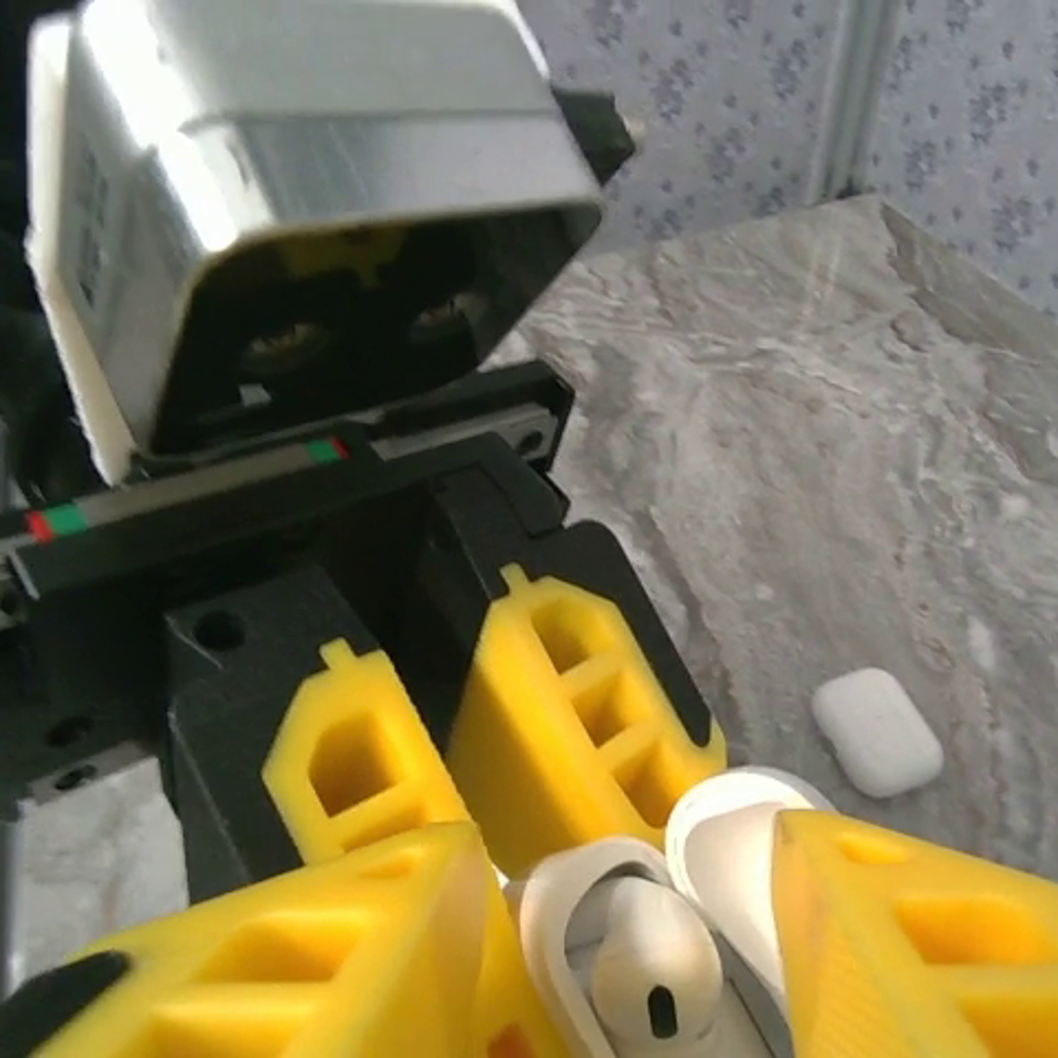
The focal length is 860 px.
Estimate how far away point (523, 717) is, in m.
0.121
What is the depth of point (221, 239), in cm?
6.1
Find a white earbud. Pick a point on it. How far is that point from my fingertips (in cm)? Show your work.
Where the fingertips would meet: at (627, 855), depth ≈ 9.3 cm
White earbud: at (655, 975), depth ≈ 9.5 cm
Forward = object depth − fingertip depth = 9.5 − 9.3 = 0.2 cm
Right of the fingertips ≈ 0.3 cm
Down from the fingertips ≈ 1.4 cm
Straight-line distance = √(forward² + right² + down²) = √(0.2² + 0.3² + 1.4²) = 1.4 cm
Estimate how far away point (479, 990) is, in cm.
9.7
